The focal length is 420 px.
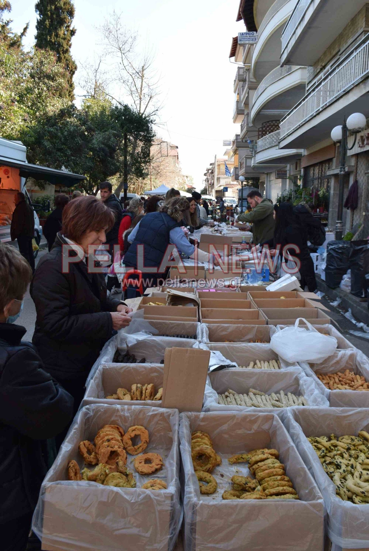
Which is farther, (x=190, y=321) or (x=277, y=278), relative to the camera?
(x=277, y=278)

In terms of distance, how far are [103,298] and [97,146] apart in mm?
21723

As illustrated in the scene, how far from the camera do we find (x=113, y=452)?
2148 millimetres

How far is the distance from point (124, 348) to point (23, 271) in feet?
6.44

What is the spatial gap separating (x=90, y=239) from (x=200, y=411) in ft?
3.94

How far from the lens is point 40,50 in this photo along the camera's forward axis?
2333cm

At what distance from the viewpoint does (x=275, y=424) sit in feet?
7.51

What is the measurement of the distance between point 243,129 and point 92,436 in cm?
4172

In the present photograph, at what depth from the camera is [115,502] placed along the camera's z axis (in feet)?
5.40

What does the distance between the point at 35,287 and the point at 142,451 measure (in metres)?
1.09

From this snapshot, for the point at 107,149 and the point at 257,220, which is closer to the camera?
the point at 257,220

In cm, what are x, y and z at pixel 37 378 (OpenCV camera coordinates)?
(-54, 38, 153)

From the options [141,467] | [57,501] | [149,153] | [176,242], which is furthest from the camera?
[149,153]

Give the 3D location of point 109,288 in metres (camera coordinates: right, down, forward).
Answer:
(-1.46, 0.26, 8.03)

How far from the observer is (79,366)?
2.63 meters

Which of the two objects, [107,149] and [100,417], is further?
[107,149]

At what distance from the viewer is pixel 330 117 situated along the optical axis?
12.9 meters

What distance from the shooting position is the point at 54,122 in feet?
70.2

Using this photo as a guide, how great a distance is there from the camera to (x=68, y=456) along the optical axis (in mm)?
1956

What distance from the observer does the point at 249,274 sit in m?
6.36

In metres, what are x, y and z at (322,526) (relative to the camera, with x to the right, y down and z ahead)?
(0.54, 0.99, 1.64)

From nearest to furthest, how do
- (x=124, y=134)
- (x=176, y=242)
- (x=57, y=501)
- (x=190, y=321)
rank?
1. (x=57, y=501)
2. (x=190, y=321)
3. (x=176, y=242)
4. (x=124, y=134)

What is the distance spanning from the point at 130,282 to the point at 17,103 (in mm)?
18909
